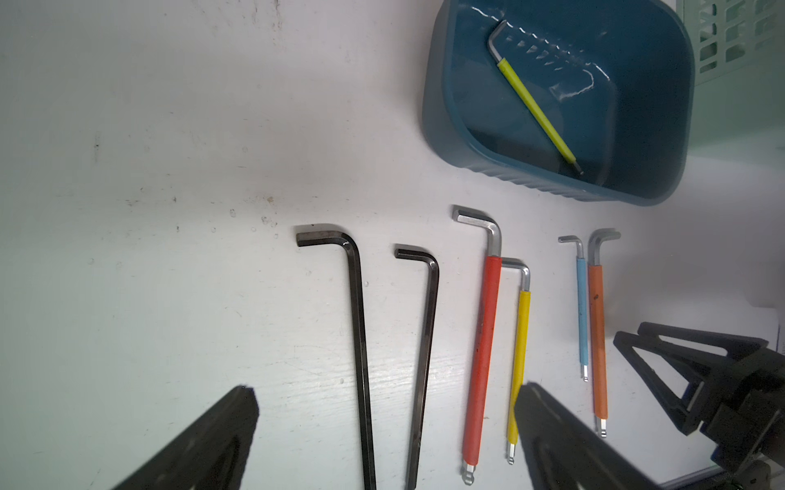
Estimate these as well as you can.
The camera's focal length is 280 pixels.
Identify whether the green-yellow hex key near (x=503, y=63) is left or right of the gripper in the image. Hmm, right.
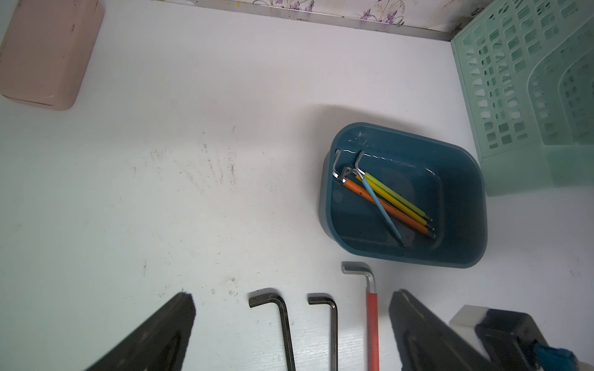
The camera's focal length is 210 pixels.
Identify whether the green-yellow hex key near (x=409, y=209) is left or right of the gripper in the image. Hmm, right.
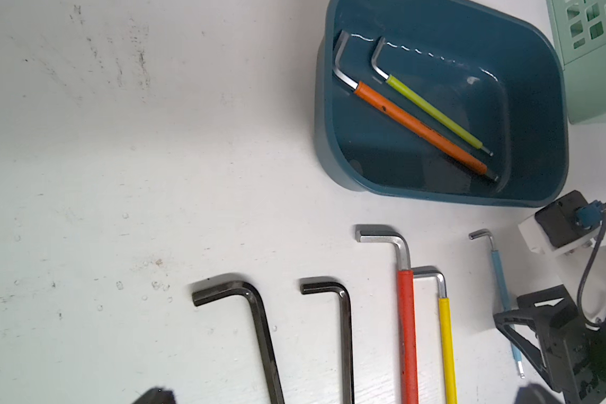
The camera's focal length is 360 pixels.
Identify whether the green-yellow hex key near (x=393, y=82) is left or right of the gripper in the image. Hmm, right.
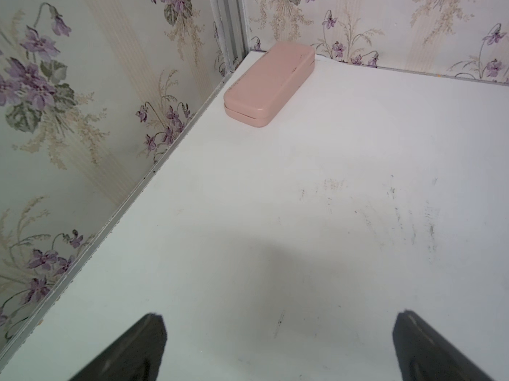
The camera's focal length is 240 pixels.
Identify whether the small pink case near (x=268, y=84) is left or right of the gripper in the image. Hmm, left.
